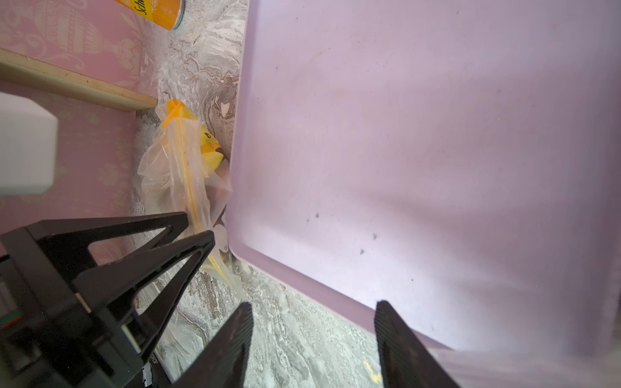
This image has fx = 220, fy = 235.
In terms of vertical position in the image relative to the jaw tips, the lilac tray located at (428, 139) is further up.
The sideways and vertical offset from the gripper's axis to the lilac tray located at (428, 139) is 0.072m right and 0.054m up.
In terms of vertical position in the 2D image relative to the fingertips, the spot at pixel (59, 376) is further down.
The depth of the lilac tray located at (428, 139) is 0.135m.
